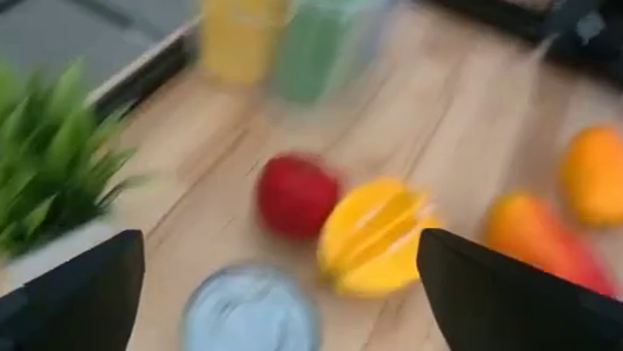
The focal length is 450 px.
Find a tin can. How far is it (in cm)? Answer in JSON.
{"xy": [250, 324], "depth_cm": 27.9}
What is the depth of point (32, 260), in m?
0.25
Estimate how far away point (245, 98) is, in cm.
44.2
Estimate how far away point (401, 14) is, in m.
0.56
